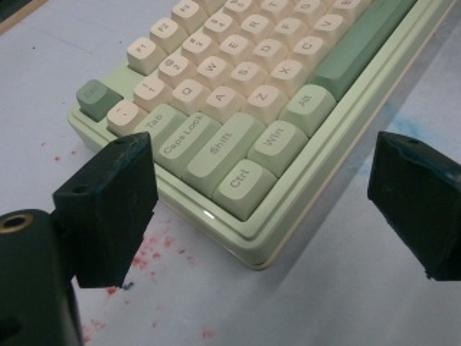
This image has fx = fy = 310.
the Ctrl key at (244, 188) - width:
1.7 centimetres
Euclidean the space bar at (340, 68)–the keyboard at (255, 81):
4.0 centimetres
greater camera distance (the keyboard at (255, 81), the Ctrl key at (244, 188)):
the keyboard
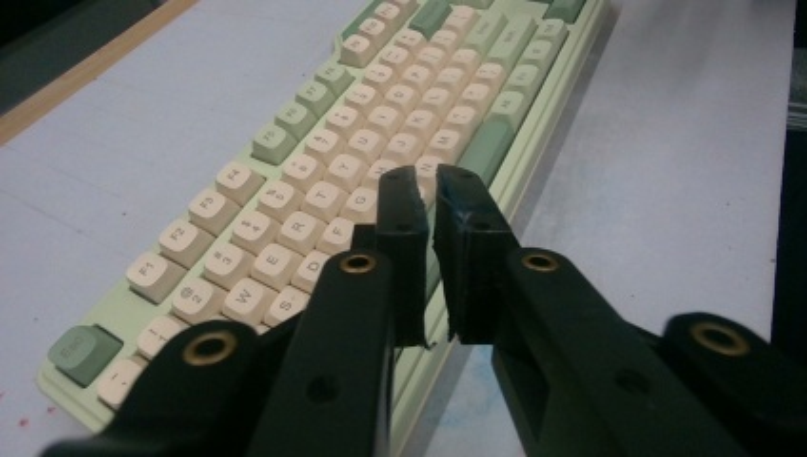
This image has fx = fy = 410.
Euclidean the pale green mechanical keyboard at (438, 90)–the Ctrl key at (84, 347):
19.7 centimetres
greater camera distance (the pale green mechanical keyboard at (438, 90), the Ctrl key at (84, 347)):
the pale green mechanical keyboard
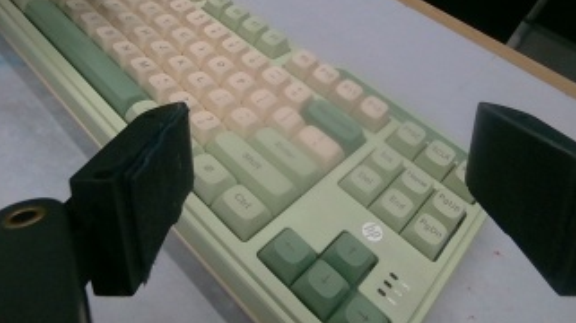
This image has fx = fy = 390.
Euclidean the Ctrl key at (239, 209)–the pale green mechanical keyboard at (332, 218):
4.5 centimetres
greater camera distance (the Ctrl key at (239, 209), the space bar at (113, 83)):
the space bar
